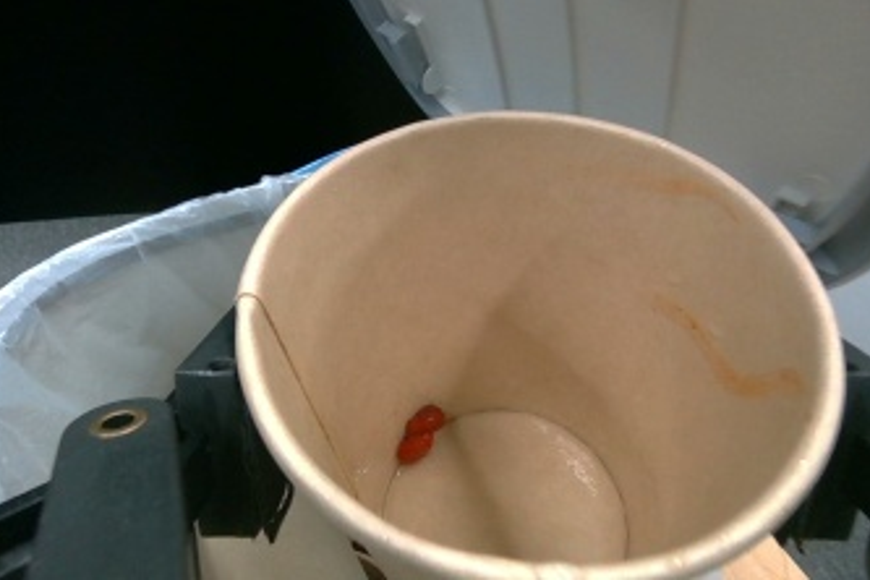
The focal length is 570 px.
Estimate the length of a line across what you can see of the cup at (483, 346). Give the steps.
Real size: about 7.2 cm
Opposite edges: (239, 346), (839, 346)
Apparent size = 839 - 239 = 600 px
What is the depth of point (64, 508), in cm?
5.2
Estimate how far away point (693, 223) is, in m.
0.090
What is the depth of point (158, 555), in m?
0.048
